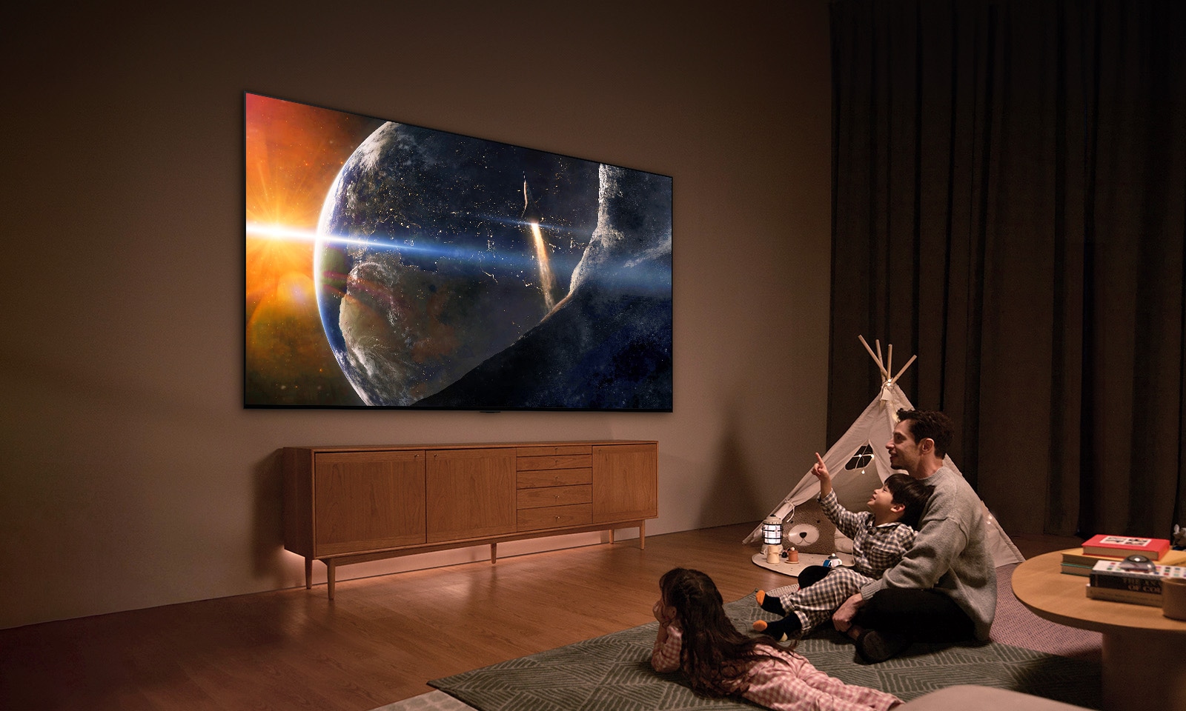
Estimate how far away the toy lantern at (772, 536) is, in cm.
421.1
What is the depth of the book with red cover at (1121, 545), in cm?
242.6
